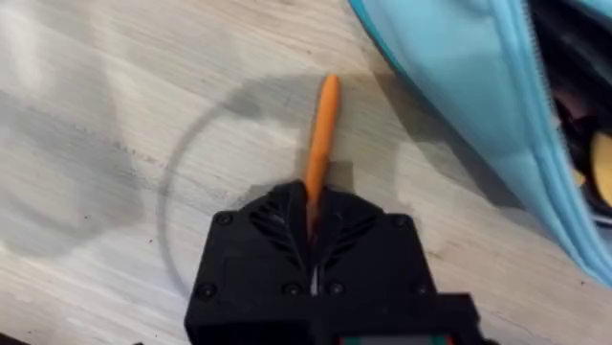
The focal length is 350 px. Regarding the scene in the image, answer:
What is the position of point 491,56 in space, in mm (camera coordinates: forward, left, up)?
(116, -60, 37)

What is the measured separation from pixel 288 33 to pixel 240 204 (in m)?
0.103

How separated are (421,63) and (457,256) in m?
0.126

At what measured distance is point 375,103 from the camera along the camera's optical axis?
0.199 meters

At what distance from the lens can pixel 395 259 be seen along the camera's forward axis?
0.136 metres

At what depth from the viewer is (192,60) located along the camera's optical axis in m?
0.197

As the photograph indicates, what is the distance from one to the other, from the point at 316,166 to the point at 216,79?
7.6cm

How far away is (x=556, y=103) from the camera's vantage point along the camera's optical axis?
170 millimetres

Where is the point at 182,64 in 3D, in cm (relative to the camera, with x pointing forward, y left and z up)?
(19.8, 7.2, 5.8)

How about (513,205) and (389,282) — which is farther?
(513,205)

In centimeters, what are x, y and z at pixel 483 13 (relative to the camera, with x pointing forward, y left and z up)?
(11.1, -5.5, 4.9)

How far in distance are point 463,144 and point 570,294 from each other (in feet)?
0.388

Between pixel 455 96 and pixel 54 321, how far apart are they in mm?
272

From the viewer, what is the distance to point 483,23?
112 millimetres

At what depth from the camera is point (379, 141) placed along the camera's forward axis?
0.665ft

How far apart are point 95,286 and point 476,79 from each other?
24.4 centimetres

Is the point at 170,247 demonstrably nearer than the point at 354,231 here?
No

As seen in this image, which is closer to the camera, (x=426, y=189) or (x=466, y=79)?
(x=466, y=79)

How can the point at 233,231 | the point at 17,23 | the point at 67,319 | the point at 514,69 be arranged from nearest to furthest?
the point at 514,69 < the point at 233,231 < the point at 17,23 < the point at 67,319

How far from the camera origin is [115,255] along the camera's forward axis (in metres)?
0.218

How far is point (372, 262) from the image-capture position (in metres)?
0.134

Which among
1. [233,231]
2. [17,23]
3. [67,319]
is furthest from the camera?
[67,319]

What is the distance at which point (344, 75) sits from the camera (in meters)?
0.197
